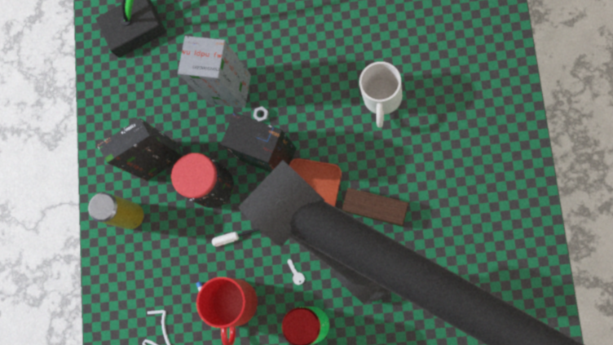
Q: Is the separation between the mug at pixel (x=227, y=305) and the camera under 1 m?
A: no
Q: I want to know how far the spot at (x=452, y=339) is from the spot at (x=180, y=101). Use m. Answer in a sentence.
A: As the crow flies, the spot at (x=452, y=339) to the spot at (x=180, y=101) is 0.69 m.
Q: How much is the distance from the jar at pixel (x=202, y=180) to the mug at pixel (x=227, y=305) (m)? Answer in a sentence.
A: A string stretched from the jar at pixel (x=202, y=180) to the mug at pixel (x=227, y=305) would measure 0.25 m.
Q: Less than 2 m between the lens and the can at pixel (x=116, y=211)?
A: yes
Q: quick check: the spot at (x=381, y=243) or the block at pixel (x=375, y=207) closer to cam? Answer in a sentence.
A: Between the block at pixel (x=375, y=207) and the spot at (x=381, y=243), the nearer to the camera turns out to be the spot at (x=381, y=243).
